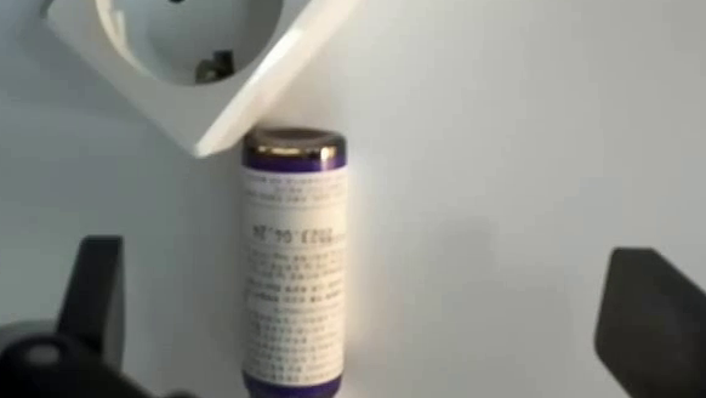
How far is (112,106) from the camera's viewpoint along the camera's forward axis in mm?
219

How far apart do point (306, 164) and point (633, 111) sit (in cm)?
6.9

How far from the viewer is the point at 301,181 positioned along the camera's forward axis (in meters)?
0.194

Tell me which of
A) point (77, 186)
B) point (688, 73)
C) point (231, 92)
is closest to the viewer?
point (231, 92)

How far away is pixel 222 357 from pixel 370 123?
0.238 feet

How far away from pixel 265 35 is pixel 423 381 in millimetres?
93

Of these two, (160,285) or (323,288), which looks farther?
(160,285)

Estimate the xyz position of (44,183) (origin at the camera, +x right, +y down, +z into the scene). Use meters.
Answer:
(-0.082, -0.004, 0.228)

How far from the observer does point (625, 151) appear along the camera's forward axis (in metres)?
0.200

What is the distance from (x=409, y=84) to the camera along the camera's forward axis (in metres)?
0.205

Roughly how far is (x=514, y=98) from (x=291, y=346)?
0.073 meters

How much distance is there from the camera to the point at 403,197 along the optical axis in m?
0.211

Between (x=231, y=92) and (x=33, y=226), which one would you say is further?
(x=33, y=226)

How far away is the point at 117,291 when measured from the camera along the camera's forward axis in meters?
0.136

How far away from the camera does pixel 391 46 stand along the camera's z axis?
20.3 centimetres

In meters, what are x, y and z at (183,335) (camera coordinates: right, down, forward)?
(-0.044, 0.036, 0.230)

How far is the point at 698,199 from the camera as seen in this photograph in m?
0.200

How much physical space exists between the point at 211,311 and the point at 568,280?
0.085 m

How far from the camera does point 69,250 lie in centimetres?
23.1

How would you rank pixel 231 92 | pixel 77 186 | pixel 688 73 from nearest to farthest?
pixel 231 92 → pixel 688 73 → pixel 77 186

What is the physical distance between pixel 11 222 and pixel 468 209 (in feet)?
0.396

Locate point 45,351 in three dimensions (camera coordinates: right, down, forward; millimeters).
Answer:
(-40, 20, 111)
